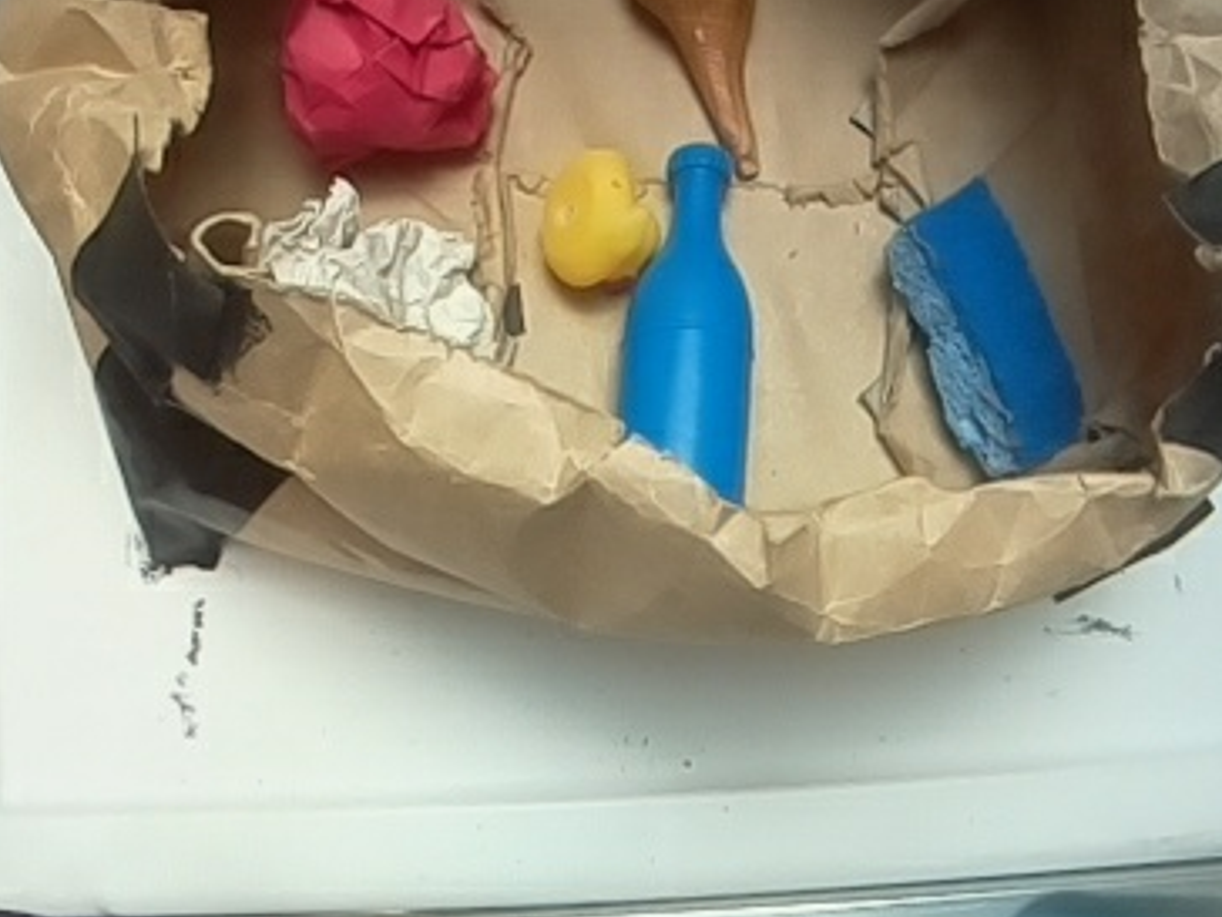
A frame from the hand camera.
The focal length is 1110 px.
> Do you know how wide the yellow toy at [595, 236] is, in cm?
2.6 centimeters.
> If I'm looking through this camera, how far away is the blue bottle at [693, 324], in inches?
10.7 inches.
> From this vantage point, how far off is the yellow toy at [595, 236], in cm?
27.6 centimeters.
